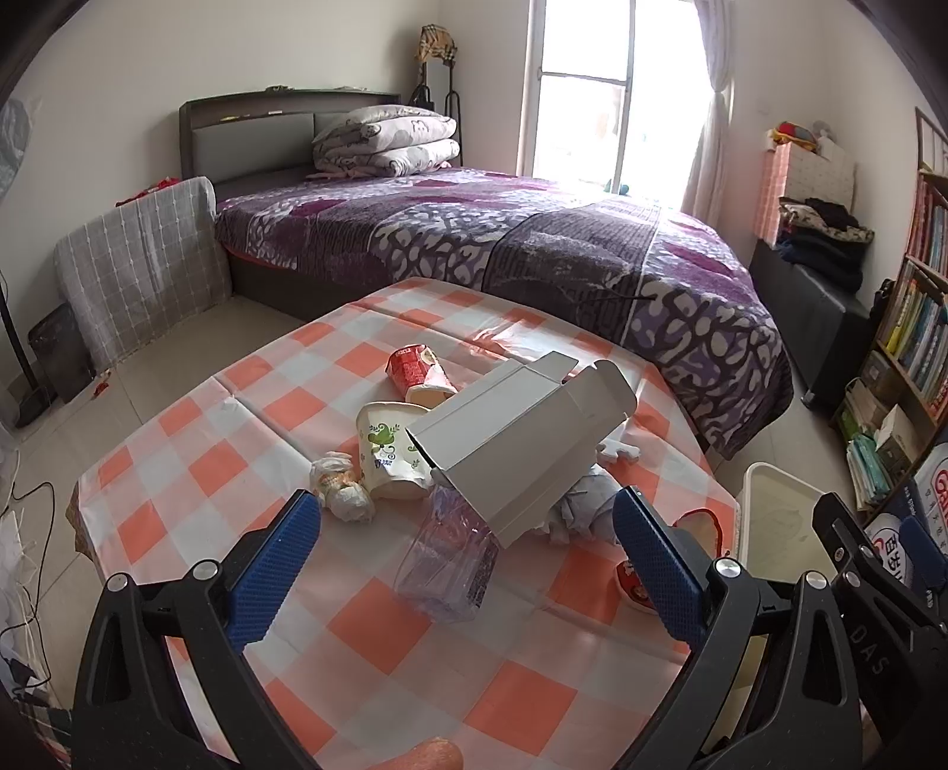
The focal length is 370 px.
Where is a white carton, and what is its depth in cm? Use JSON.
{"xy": [515, 439], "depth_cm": 23.5}
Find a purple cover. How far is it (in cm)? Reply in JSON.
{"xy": [650, 279], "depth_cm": 51.8}
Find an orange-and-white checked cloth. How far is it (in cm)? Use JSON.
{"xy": [557, 672], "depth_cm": 18.4}
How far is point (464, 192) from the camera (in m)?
1.077
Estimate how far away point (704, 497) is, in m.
0.299
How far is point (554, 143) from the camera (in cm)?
217.5
